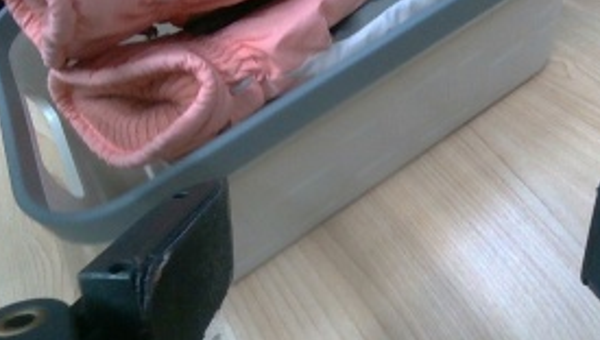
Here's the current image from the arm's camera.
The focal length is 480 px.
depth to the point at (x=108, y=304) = 6.7 cm
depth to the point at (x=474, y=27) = 19.4 cm
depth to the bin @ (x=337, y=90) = 17.4 cm
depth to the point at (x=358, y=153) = 21.2 cm
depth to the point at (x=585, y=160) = 21.3 cm
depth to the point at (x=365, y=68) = 17.4 cm
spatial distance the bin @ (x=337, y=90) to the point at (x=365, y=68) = 1.3 cm
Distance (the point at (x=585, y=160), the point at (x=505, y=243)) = 6.0 cm
